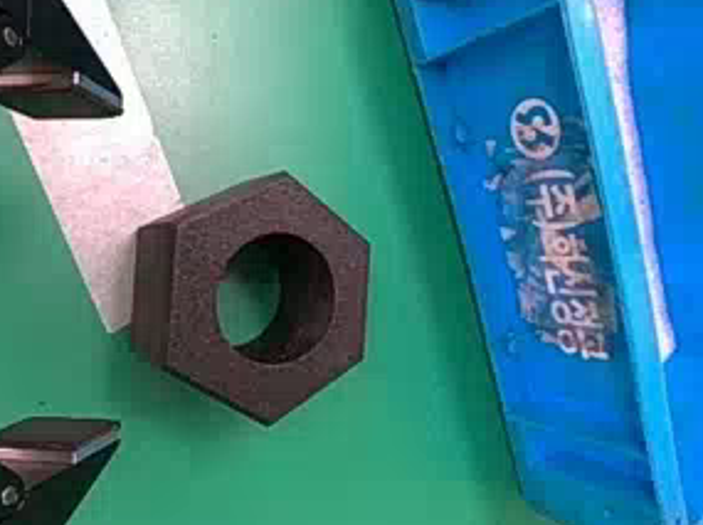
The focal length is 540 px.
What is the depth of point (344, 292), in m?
0.221
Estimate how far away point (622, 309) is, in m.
0.245
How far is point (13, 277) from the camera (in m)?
0.196
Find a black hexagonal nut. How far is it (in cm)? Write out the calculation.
Position in the image: (267, 373)
Endpoints: (162, 220), (344, 371)
Size in the image = √((344 − 162)² + (371 − 220)²) = 236 px
Physical size ≈ 9.3 cm
Distance = focal length × physical size / size in the image = 540 × 9.3 / 236 = 21.3 cm
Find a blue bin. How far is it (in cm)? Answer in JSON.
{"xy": [603, 82], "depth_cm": 22.7}
